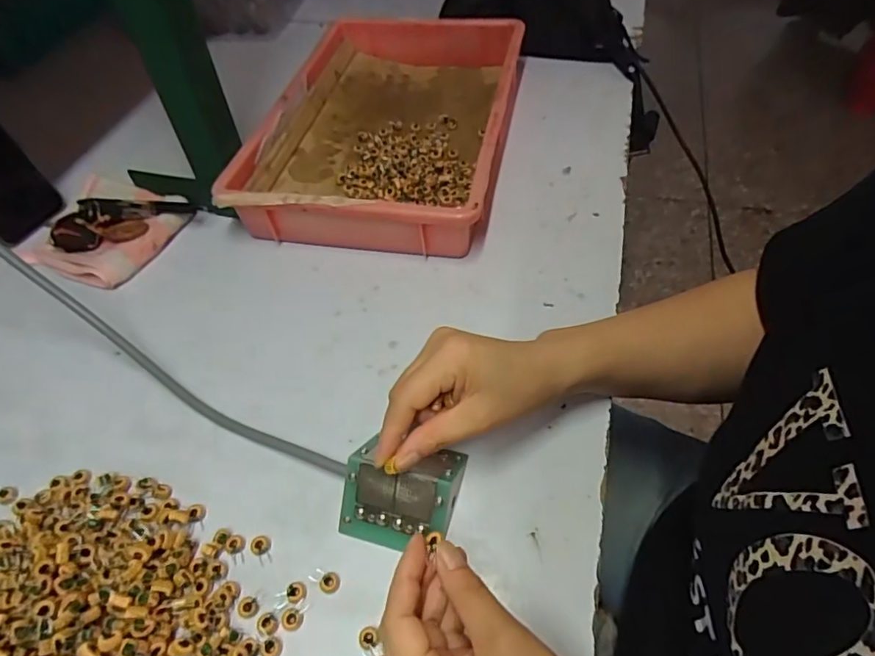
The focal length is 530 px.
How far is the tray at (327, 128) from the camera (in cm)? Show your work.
Endpoints: (215, 181), (497, 181)
Real size ≈ 30.7 cm
Apparent size = 497 - 215 = 282 px
Depth = focal length · real size / apparent size = 530 · 30.7 / 282 = 57.7 cm
